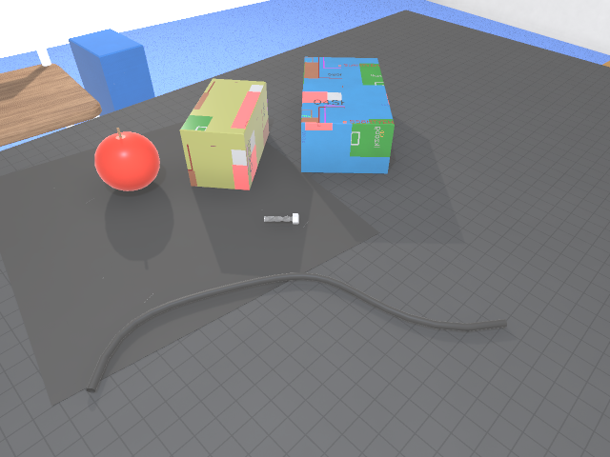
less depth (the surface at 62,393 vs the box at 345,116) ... The surface at 62,393
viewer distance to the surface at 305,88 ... 537mm
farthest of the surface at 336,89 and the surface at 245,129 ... The surface at 336,89
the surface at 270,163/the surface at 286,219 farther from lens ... The surface at 270,163
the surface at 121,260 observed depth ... 414mm
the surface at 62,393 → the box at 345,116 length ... 353mm
